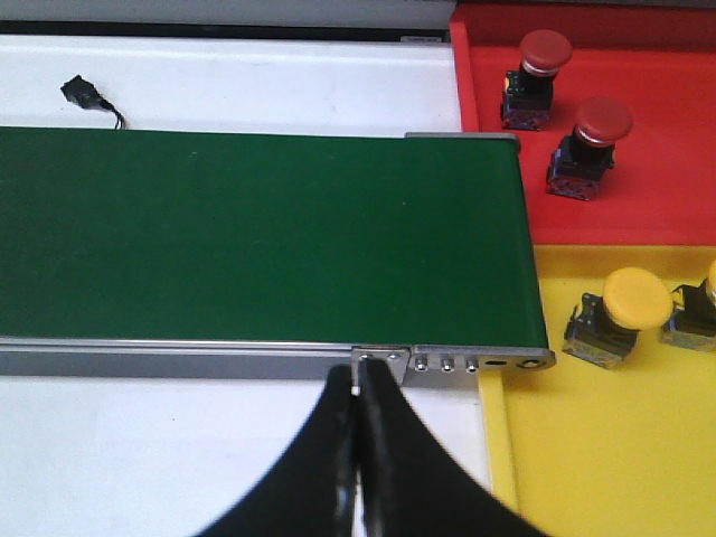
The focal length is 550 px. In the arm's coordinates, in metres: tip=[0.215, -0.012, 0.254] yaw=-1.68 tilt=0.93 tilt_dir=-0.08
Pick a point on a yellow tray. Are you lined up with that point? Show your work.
Yellow tray: pixel (600, 452)
Where the gripper would land if lowered straight down: (382, 535)
Offset right in the picture ≈ 0.135 m
Offset up in the picture ≈ 0.042 m
Picture right, in the arm's axes = (cos(yaw), sin(yaw)) = (cos(-1.68), sin(-1.68)) = (-0.109, -0.994)
Picture up, in the arm's axes = (-sin(yaw), cos(yaw)) = (0.994, -0.109)
Move = offset right · picture right + offset up · picture up = 0.135 · (-0.109, -0.994) + 0.042 · (0.994, -0.109) = (0.027, -0.139) m
New position = tip + move = (0.215, -0.012) + (0.027, -0.139) = (0.242, -0.151) m
Distance to move = √(0.027² + (-0.139)²) = 0.142 m
Lined up (within 0.02 m)? 0.142 ≥ 0.02, so no
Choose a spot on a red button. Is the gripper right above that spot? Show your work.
Red button: pixel (545, 49)
Where the gripper would land if lowered straight down: (382, 535)
Offset right in the picture ≈ 0.135 m
Offset up in the picture ≈ 0.308 m
Picture right, in the arm's axes = (cos(yaw), sin(yaw)) = (cos(-1.68), sin(-1.68)) = (-0.109, -0.994)
Picture up, in the arm's axes = (-sin(yaw), cos(yaw)) = (0.994, -0.109)
Move = offset right · picture right + offset up · picture up = 0.135 · (-0.109, -0.994) + 0.308 · (0.994, -0.109) = (0.291, -0.168) m
New position = tip + move = (0.215, -0.012) + (0.291, -0.168) = (0.506, -0.180) m
Distance to move = √(0.291² + (-0.168)²) = 0.336 m
Lined up (within 0.02 m)? 0.336 ≥ 0.02, so no
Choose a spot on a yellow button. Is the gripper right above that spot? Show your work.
Yellow button: pixel (638, 299)
Where the gripper would land if lowered straight down: (382, 535)
Offset right in the picture ≈ 0.149 m
Offset up in the picture ≈ 0.107 m
Picture right, in the arm's axes = (cos(yaw), sin(yaw)) = (cos(-1.68), sin(-1.68)) = (-0.109, -0.994)
Picture up, in the arm's axes = (-sin(yaw), cos(yaw)) = (0.994, -0.109)
Move = offset right · picture right + offset up · picture up = 0.149 · (-0.109, -0.994) + 0.107 · (0.994, -0.109) = (0.090, -0.160) m
New position = tip + move = (0.215, -0.012) + (0.090, -0.160) = (0.305, -0.172) m
Distance to move = √(0.090² + (-0.160)²) = 0.184 m
Lined up (within 0.02 m)? 0.184 ≥ 0.02, so no
